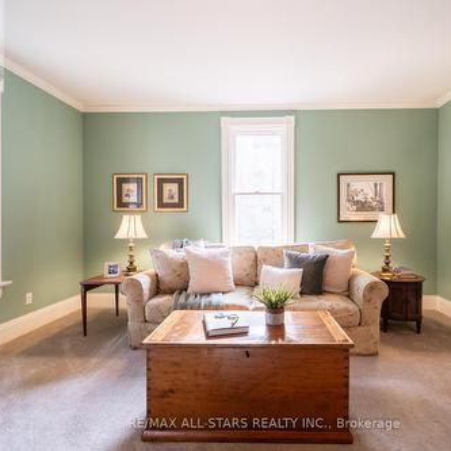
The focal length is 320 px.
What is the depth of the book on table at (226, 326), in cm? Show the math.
Edge pixels: (203, 326), (249, 322)
Physical size ≈ 28.1 cm
Apparent size = sqrt((249 - 203)^2 + (326 - 322)^2) = 46 px
Depth = focal length * physical size / apparent size = 320 * 28.1 / 46 = 195.5 cm
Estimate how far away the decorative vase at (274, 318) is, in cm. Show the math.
Edge pixels: (265, 317), (284, 317)
Physical size ≈ 12.1 cm
Apparent size = 284 - 265 = 19 px
Depth = focal length * physical size / apparent size = 320 * 12.1 / 19 = 203.8 cm
